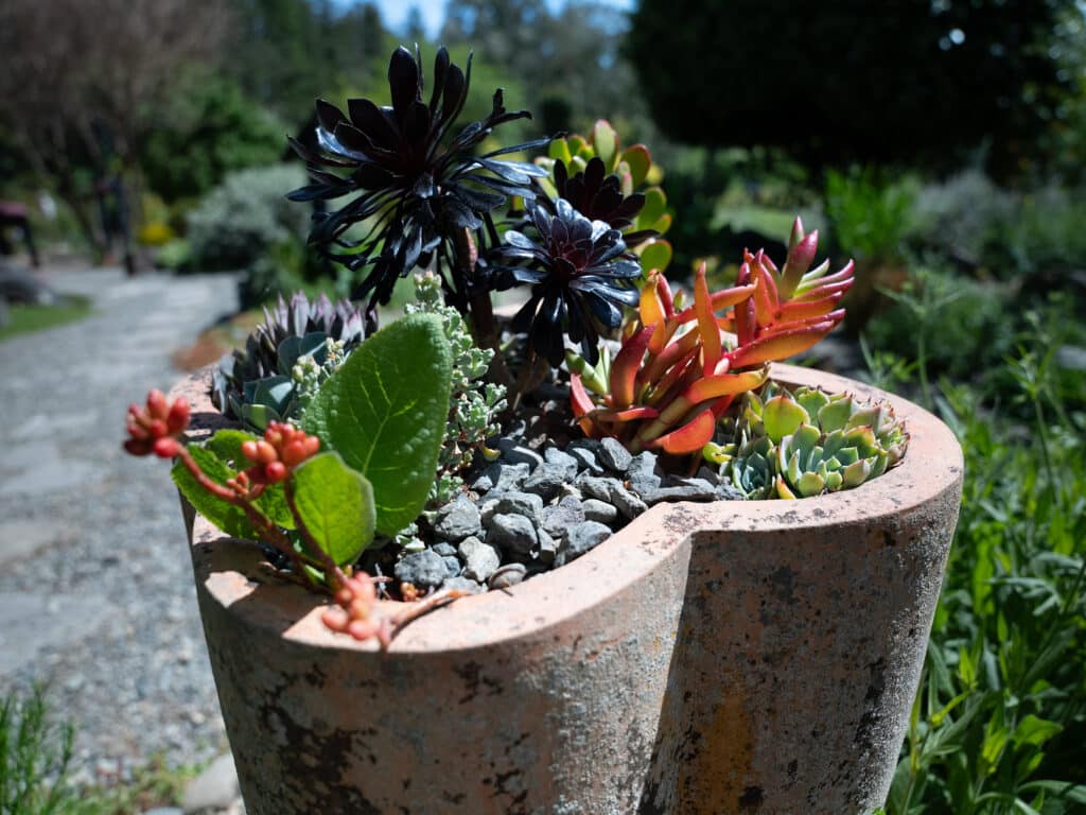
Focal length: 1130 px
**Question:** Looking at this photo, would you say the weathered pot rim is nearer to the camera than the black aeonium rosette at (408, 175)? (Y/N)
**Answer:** Y

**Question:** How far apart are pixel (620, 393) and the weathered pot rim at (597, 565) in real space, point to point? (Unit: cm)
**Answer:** 15.7 cm

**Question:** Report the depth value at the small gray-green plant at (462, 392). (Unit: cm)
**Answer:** 57.5 cm

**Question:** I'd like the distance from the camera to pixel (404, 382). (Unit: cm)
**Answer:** 49.2 cm

